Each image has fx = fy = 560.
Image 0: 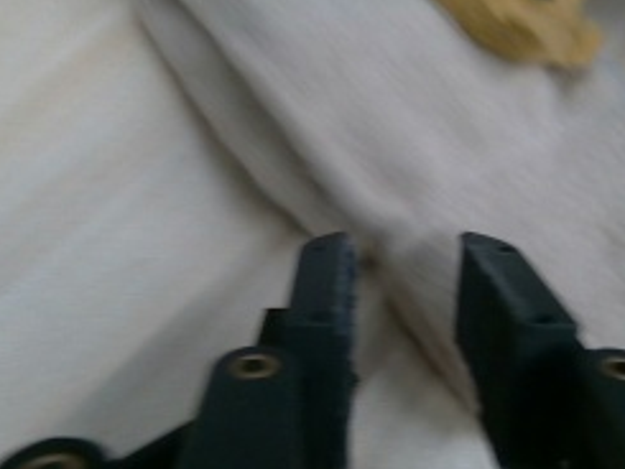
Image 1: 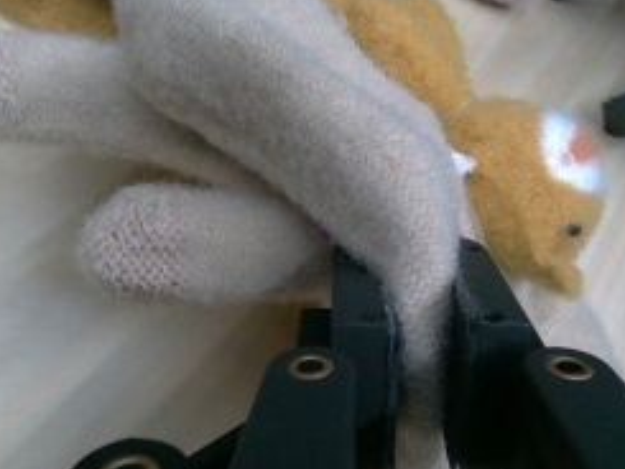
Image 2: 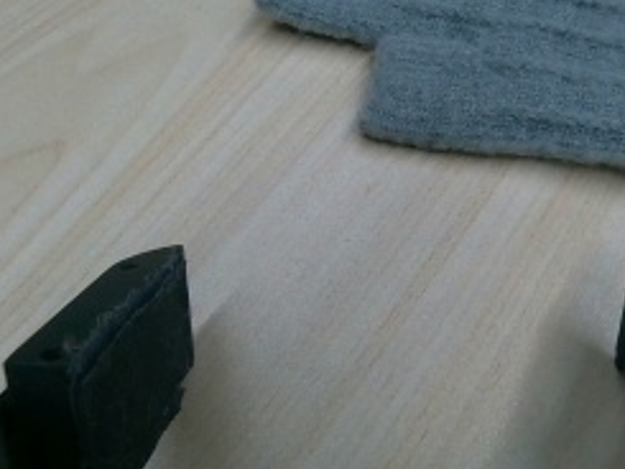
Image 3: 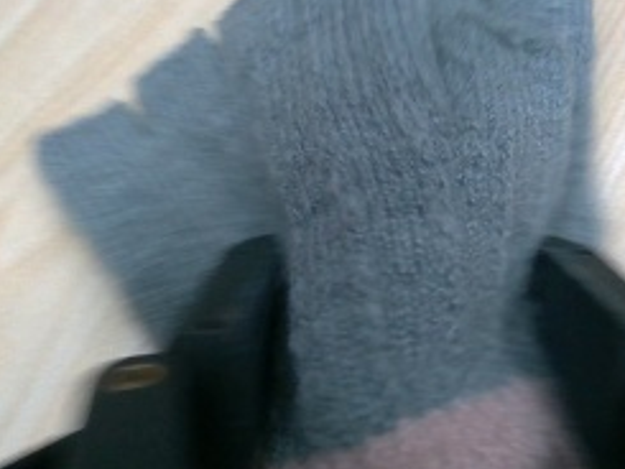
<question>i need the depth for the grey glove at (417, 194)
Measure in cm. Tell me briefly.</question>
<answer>Somewhere near 9.0 cm.</answer>
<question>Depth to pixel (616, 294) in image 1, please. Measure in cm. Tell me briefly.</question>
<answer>The depth is 19.7 cm.</answer>
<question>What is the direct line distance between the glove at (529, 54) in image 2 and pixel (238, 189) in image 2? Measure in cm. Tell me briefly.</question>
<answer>Looks like 7.2 cm.</answer>
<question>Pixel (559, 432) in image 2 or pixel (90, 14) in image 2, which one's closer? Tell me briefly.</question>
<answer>Pixel (559, 432) in image 2 is in front.</answer>
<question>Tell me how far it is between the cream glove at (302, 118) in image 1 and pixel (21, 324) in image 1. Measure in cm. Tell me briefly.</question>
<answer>roughly 10.5 cm</answer>
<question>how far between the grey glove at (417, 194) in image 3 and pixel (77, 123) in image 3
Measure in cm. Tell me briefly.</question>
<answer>Around 9.1 cm, point to point.</answer>
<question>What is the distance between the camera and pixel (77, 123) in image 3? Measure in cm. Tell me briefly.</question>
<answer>13.9 cm or so.</answer>
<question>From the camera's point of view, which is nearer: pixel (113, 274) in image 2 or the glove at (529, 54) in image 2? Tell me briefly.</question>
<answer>Pixel (113, 274) in image 2, it seems.</answer>
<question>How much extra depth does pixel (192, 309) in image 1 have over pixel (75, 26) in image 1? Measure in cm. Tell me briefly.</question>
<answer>About 5.3 cm further away.</answer>
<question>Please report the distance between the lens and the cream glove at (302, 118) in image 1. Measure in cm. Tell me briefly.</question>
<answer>Approximately 8.5 cm.</answer>
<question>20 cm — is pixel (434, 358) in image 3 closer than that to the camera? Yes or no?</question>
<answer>Yes.</answer>
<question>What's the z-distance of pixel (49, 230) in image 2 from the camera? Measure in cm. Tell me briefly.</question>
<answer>12.1 cm or so.</answer>
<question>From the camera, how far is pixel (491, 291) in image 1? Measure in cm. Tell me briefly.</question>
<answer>Pixel (491, 291) in image 1 sits about 8.3 cm away.</answer>
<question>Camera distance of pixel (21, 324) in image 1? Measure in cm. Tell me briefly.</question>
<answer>It's roughly 14.8 cm from the lens.</answer>
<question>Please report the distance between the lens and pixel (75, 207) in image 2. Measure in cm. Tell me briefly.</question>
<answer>12.3 cm or so.</answer>
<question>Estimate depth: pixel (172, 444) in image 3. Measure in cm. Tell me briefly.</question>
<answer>Approximately 5.6 cm.</answer>
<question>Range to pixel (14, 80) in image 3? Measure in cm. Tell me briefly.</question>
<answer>Maybe 14.9 cm.</answer>
